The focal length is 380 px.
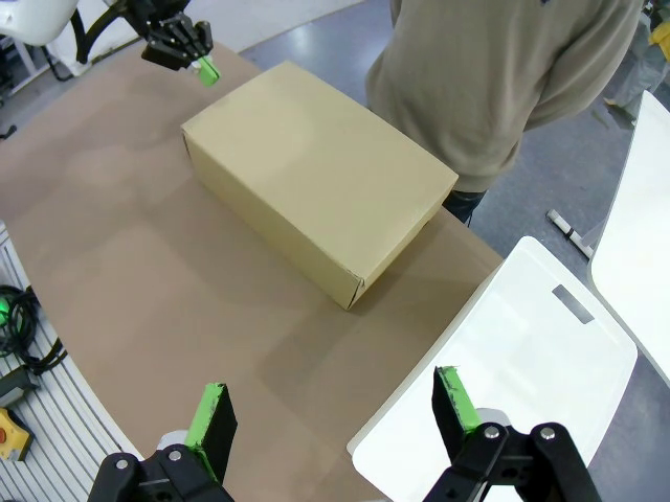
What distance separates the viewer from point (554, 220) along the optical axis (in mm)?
1740

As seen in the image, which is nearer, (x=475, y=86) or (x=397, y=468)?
(x=397, y=468)

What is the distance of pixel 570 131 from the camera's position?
82.19 inches

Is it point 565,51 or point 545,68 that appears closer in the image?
point 565,51

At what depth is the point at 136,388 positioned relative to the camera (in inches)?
17.72

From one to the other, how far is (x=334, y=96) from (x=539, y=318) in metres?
0.450

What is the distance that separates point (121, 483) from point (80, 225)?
1.982 ft

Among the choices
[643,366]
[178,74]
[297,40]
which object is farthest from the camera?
[297,40]

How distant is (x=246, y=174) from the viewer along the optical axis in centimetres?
45.9

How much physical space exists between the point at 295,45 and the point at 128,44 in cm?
117.7

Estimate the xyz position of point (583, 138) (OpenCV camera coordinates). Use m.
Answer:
(1.664, -0.809, 2.084)

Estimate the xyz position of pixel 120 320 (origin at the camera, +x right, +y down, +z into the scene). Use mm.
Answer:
(-310, 89, 484)

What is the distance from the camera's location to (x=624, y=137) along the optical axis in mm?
2199

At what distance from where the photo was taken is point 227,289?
521 millimetres

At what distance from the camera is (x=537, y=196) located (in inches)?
71.64

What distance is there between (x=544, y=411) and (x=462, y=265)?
267 millimetres

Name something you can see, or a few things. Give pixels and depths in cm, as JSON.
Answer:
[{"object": "box", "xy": [313, 174], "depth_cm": 46.7}]

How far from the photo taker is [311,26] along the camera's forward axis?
223.3cm
